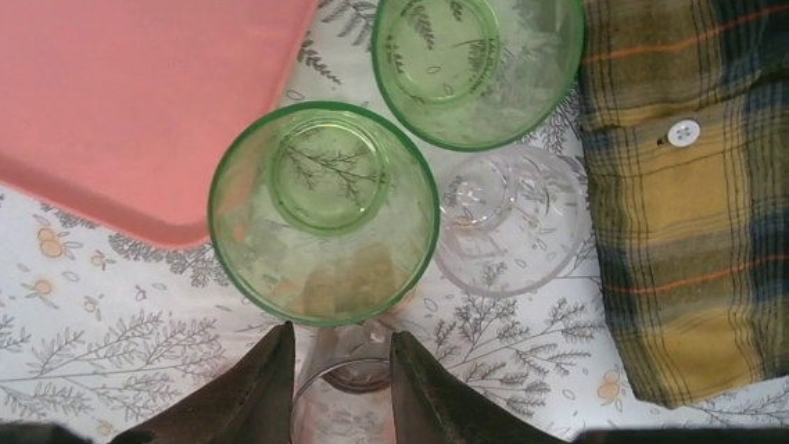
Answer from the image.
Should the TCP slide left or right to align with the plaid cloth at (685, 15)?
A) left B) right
B
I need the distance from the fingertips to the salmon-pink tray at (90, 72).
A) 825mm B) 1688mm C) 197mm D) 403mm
C
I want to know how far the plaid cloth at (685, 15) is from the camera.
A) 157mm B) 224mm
B
